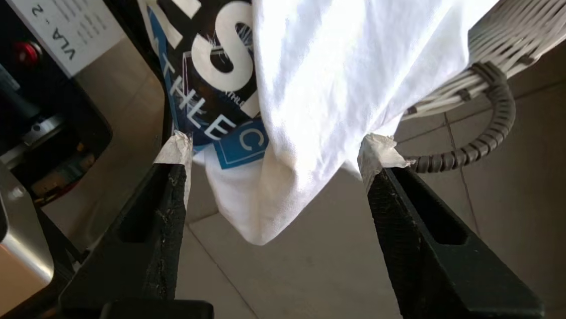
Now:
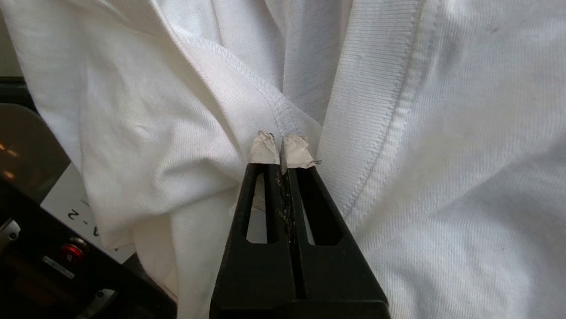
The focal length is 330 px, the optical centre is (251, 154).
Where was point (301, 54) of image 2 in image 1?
out of view
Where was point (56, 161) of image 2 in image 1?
out of view
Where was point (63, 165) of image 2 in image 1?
out of view
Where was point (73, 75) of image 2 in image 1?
out of view
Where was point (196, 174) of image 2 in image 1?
out of view
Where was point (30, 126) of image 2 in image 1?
out of view
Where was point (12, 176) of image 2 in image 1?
out of view
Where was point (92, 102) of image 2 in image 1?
out of view
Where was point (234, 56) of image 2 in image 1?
out of view
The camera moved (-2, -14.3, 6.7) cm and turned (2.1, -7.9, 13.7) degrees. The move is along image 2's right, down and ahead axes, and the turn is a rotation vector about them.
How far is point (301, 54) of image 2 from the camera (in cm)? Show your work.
Same point in image 1: out of view, so can't triangulate
Estimated depth ~ 15.7 cm
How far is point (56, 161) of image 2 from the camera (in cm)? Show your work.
Same point in image 1: out of view, so can't triangulate
Estimated depth ~ 28.9 cm
